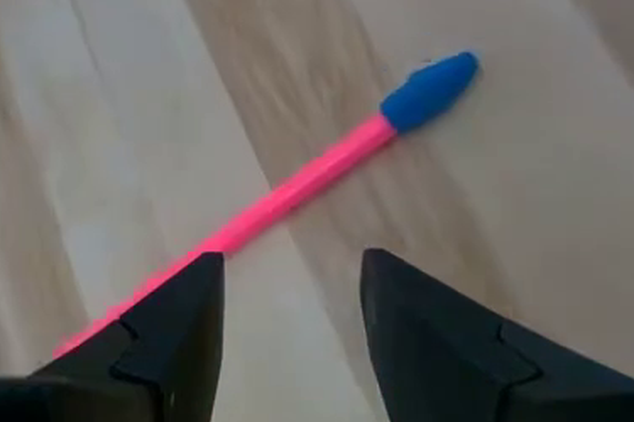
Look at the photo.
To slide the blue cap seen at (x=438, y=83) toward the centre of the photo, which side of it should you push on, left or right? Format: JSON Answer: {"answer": "right"}
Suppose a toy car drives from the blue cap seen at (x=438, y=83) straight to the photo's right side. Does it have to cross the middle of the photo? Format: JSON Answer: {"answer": "no"}
